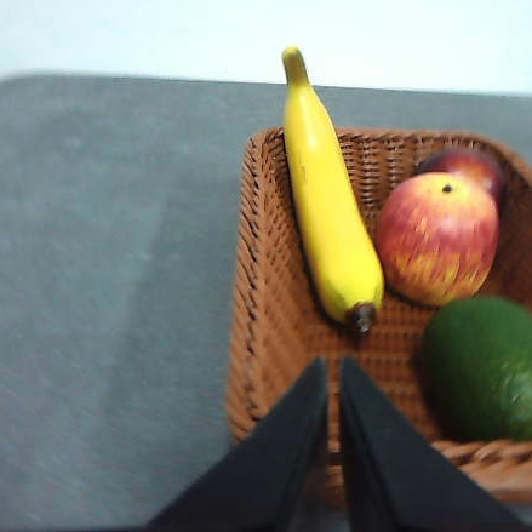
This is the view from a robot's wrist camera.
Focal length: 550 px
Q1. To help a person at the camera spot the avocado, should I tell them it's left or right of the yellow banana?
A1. right

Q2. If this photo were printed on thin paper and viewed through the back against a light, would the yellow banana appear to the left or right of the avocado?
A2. right

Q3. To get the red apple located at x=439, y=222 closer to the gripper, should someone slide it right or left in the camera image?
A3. left

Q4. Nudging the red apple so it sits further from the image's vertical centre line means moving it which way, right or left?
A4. right

